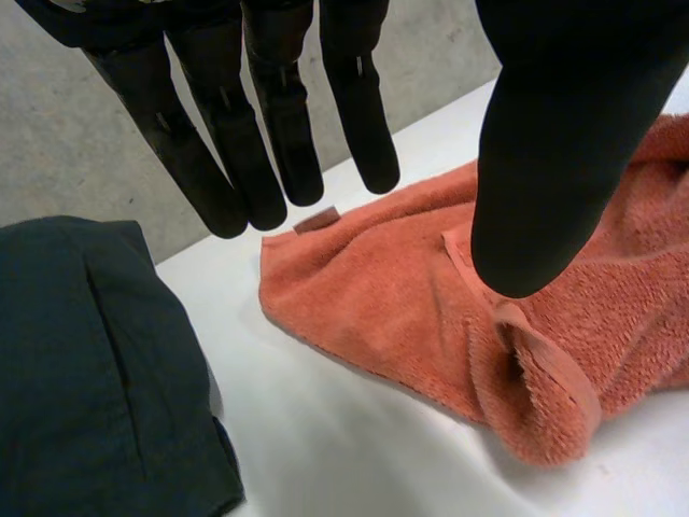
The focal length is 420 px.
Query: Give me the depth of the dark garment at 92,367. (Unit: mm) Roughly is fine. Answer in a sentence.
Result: The image puts the dark garment at 92,367 at a depth of 245 mm.
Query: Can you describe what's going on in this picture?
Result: A black robotic hand reaches in from the top over a white surface. A rumpled orange-red cloth with a fuzzy texture lies on the right, and a dark folded piece of fabric sits at the lower left. Behind the surface is a plain grey area that looks like concrete.
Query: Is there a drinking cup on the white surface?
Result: No, there is no cup in view.
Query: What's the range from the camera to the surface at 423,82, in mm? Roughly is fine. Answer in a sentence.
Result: From the lens, the surface at 423,82 is about 766 mm away.
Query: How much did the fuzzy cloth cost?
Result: Can't tell from the photo.
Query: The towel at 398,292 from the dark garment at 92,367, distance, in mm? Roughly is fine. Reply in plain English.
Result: Straight-line distance, the towel at 398,292 to the dark garment at 92,367: 203 mm.
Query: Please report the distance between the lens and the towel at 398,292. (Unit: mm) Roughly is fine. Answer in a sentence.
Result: In camera coordinates, the towel at 398,292 has a depth of 312 mm.
